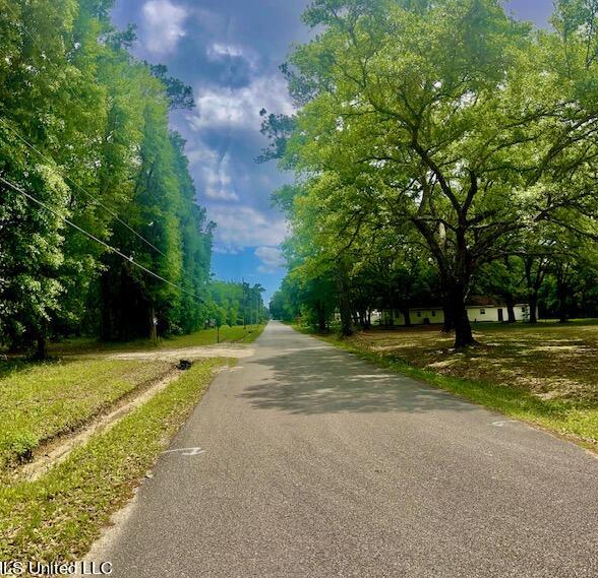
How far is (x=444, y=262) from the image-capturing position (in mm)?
19477

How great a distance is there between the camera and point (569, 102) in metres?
13.8

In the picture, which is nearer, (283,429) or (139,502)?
(139,502)

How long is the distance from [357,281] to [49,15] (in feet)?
115

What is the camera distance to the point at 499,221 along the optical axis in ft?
56.5

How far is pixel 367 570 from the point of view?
10.2 ft

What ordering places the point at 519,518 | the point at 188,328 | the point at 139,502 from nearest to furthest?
the point at 519,518 → the point at 139,502 → the point at 188,328

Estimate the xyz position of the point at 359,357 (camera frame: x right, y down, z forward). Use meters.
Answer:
(2.92, 3.27, 20.30)

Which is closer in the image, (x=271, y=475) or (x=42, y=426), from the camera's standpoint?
(x=271, y=475)

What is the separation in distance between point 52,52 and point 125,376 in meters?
13.6

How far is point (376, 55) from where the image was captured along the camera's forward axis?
14893 mm

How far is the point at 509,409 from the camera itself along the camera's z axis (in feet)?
27.7

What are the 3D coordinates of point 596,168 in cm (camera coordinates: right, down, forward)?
(1202, -489, 1670)

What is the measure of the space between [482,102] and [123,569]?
1819cm

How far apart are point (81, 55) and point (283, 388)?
20.9 m

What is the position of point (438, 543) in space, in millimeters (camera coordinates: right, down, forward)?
(1120, 2039, 3387)

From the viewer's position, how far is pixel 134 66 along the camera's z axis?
32.3 m

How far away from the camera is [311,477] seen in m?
5.00

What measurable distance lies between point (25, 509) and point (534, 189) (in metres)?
15.2

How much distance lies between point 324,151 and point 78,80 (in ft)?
40.2

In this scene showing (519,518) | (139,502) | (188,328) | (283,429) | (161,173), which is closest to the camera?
(519,518)

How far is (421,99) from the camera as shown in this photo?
15.7 metres

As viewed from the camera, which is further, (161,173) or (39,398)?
(161,173)
